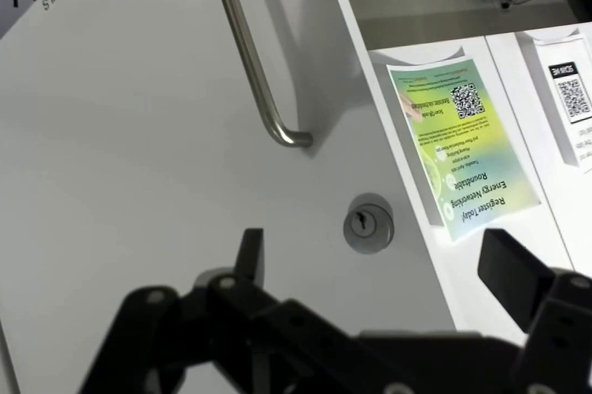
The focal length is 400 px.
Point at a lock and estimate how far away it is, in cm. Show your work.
Location: (369, 225)
Edge pixels: (368, 193), (368, 254)
Apparent span = 254 - 193 = 61 px
True span: about 2.8 cm
Distance = focal length * true span / apparent span = 400 * 2.8 / 61 = 18.4 cm
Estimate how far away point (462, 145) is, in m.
0.654
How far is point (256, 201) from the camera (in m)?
0.216
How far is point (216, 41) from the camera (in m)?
0.220
